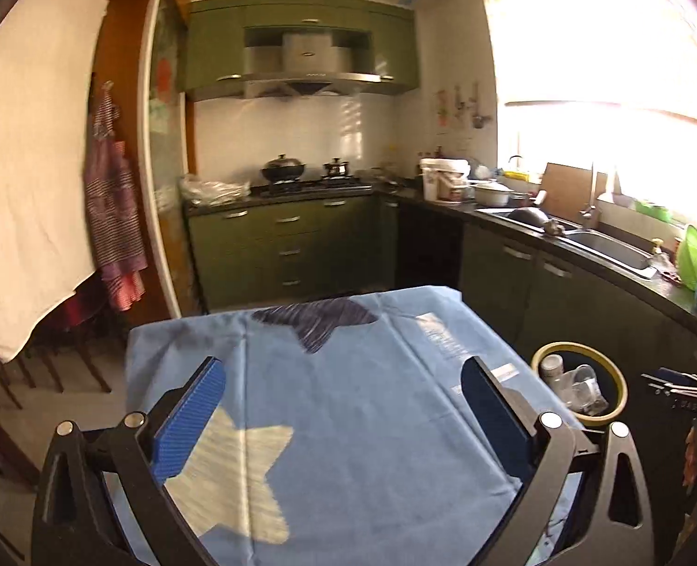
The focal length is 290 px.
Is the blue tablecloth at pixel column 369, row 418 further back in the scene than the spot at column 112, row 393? No.
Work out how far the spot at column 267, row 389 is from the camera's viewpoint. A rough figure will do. 0.4 m from the camera.
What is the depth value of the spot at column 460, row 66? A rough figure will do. About 1.4 m.
